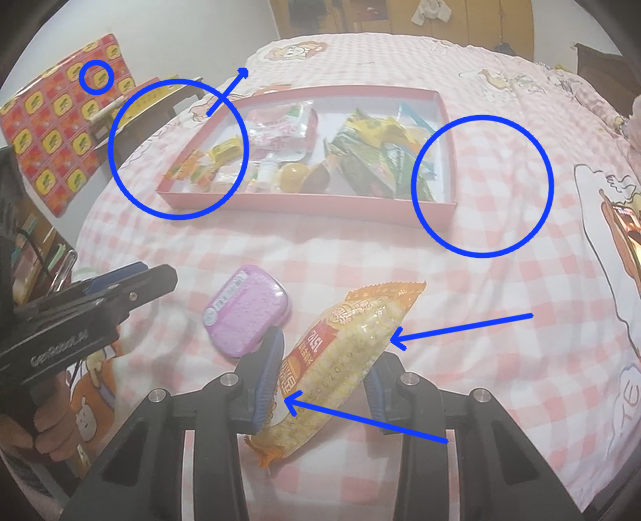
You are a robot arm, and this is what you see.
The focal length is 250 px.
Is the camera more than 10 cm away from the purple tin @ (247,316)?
Yes

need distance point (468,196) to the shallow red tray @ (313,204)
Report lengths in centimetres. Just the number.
12.4

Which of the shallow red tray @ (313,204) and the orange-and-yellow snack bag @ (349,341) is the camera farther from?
shallow red tray

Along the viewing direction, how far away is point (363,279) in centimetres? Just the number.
15.6

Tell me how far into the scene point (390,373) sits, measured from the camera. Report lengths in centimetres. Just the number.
8.1

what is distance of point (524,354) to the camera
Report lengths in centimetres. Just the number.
10.0

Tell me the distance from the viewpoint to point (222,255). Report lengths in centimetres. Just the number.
18.8

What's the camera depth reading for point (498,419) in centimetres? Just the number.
5.0

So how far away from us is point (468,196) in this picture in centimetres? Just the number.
16.5

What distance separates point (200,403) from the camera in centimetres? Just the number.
6.2

